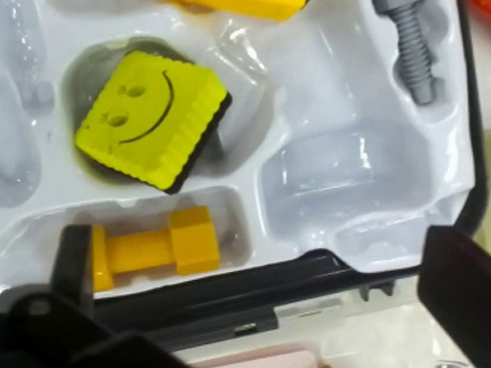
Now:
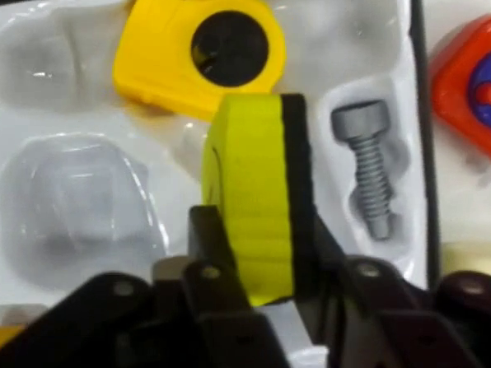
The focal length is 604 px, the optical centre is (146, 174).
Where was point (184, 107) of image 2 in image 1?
out of view
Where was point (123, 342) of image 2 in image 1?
on the gripper
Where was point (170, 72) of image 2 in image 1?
out of view
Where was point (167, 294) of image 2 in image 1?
on the gripper
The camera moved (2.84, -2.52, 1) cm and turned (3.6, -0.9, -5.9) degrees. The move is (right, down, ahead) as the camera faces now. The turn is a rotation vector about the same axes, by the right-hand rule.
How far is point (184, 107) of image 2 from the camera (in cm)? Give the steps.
In image 1: out of view, so can't triangulate
Depth by eye ≈ 23.8 cm
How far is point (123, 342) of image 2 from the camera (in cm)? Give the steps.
In image 1: it moves with the camera, so can't triangulate
Depth by eye ≈ 11.4 cm
